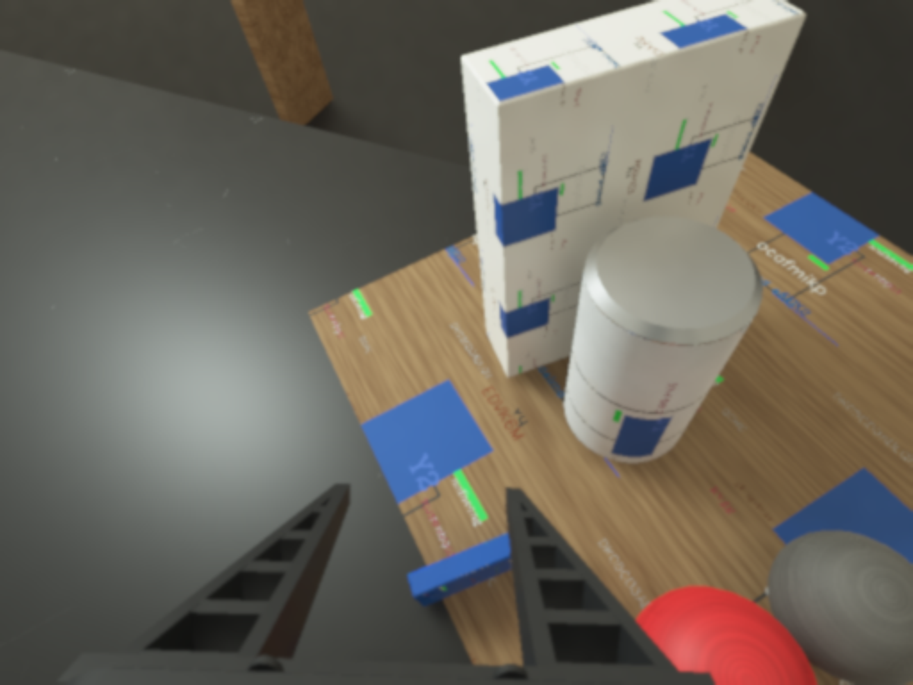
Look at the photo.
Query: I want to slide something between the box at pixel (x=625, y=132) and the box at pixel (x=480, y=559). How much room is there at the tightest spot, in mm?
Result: 94
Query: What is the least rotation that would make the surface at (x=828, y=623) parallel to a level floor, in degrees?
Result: 50
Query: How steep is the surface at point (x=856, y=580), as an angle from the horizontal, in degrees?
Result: 21
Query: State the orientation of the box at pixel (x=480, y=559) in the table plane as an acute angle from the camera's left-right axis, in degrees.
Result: 20
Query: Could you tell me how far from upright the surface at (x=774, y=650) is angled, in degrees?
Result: 60
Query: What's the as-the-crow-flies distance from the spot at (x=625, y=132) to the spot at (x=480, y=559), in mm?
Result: 190
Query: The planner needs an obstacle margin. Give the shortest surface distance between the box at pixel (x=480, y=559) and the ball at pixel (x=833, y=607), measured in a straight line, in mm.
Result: 91
